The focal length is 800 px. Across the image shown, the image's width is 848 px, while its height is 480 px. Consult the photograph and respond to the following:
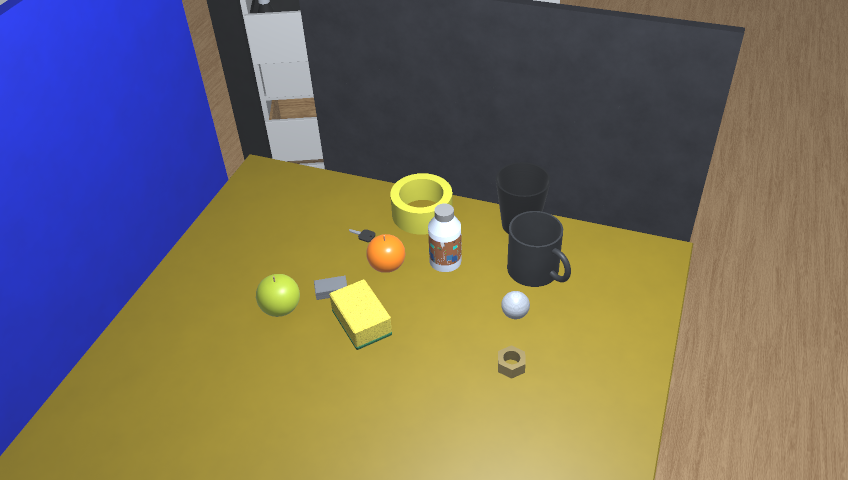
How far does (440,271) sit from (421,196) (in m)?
0.183

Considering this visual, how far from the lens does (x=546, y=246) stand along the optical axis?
121.2 centimetres

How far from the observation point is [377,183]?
4.832 feet

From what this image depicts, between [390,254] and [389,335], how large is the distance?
135 millimetres

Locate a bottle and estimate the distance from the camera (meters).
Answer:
[444, 239], 1.252 meters

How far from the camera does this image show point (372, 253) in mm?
1272

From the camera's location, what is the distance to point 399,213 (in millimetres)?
1356

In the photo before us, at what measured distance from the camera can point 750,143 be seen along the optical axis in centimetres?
288.3

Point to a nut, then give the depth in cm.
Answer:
(511,355), 116.1 cm

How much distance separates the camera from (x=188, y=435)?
109.4 centimetres

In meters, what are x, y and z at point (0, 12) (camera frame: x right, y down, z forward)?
(-0.542, -0.291, 1.029)

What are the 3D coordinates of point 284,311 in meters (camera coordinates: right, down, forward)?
(-0.211, 0.108, 1.216)

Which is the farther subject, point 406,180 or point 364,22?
point 364,22

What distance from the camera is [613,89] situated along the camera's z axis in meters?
1.527

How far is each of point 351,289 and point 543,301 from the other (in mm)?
297

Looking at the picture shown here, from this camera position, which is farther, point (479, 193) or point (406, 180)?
point (479, 193)

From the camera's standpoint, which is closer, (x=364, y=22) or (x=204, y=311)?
(x=204, y=311)

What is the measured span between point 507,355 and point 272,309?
35.7 centimetres

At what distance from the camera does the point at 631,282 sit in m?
1.270
